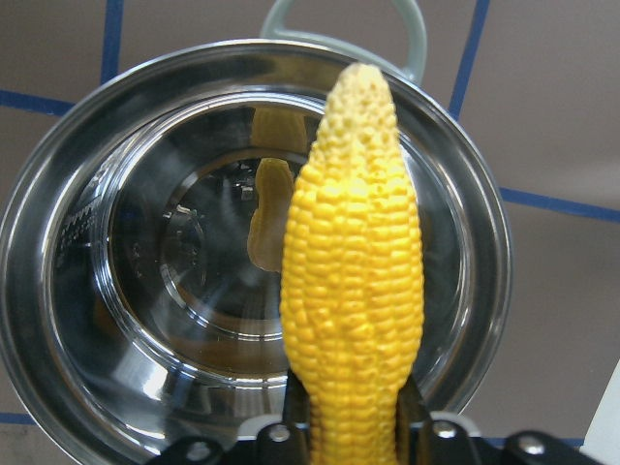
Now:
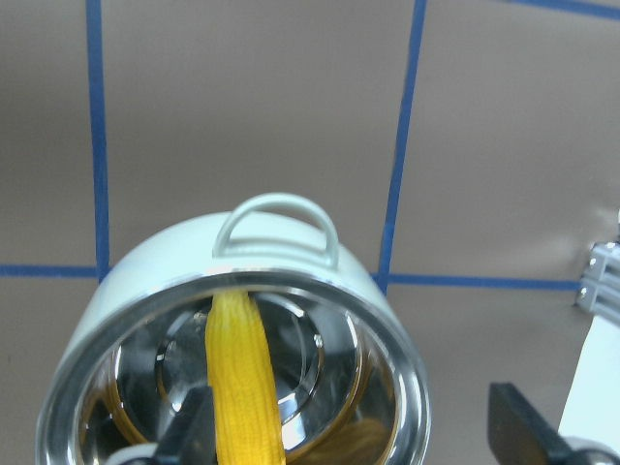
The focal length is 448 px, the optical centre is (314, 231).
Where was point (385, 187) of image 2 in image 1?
[450, 76]
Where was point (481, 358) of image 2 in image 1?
[527, 308]
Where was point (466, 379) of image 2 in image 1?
[506, 329]
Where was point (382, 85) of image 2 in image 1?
out of view
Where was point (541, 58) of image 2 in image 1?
out of view
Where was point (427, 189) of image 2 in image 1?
[499, 87]
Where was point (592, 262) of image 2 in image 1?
out of view
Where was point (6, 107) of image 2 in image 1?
out of view
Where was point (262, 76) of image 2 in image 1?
out of view
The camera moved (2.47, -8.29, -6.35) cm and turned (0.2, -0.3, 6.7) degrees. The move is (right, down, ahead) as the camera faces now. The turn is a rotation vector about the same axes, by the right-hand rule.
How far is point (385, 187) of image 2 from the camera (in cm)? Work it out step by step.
In image 1: (450, 76)
Lens distortion: small
Without the rotation = (450, 76) rotated by (-0.2, 0.3, -6.7) degrees = (433, 63)
Parallax in y = 63 − 187 = -124 px
Pixels from centre = 63 − 231 = -168 px
Depth = (focal length × move down − pixels from centre × move ahead) ÷ parallax = (448 × (-8.29) − (-168) × (-6.35)) ÷ (-124) = (-3713.92 − 1066.8) ÷ (-124) = -4780.72 ÷ (-124) = 38.6 cm
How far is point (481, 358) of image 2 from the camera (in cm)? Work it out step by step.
In image 1: (527, 308)
Lens distortion: small
Without the rotation = (527, 308) rotated by (-0.2, 0.3, -6.7) degrees = (538, 284)
Parallax in y = 284 − 358 = -74 px
Pixels from centre = 284 − 231 = 53 px
Depth = (focal length × move down − pixels from centre × move ahead) ÷ parallax = (448 × (-8.29) − 53 × (-6.35)) ÷ (-74) = (-3713.92 − (-336.55)) ÷ (-74) = -3377.37 ÷ (-74) = 45.6 cm
